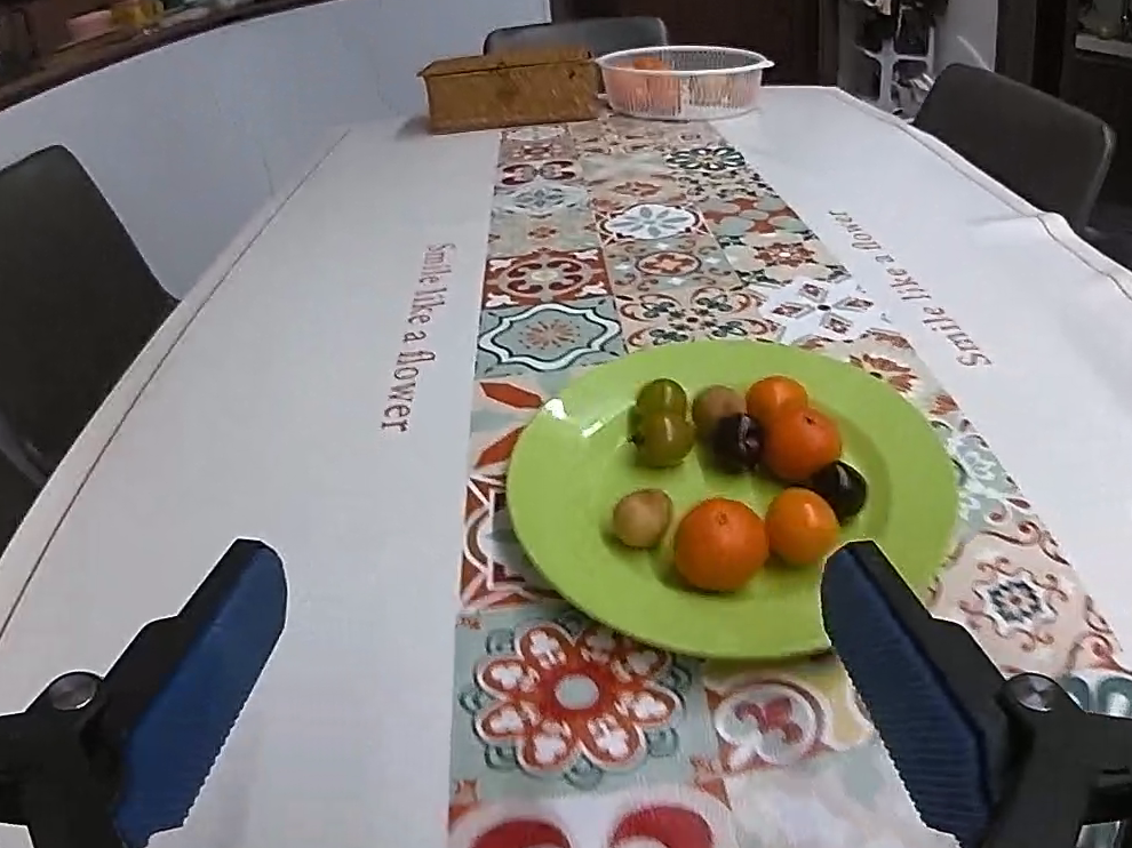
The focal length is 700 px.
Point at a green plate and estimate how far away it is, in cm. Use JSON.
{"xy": [571, 465], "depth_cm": 34.6}
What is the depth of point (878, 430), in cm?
34.2
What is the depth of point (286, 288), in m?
0.599
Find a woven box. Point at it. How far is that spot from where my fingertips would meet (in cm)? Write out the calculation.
Where the fingertips would meet: at (552, 535), depth ≈ 13.1 cm
Woven box: at (513, 89), depth ≈ 97.4 cm
Forward = object depth - fingertip depth = 97.4 - 13.1 = 84.3 cm
Right of the fingertips ≈ -5.7 cm
Down from the fingertips ≈ -41.7 cm
Straight-line distance = √(forward² + right² + down²) = √(84.3² + (-5.7)² + (-41.7)²) = 94.2 cm
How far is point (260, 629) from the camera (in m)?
0.101
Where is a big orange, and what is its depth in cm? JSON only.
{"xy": [723, 543], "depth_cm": 27.3}
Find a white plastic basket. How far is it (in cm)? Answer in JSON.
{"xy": [678, 84], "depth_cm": 92.8}
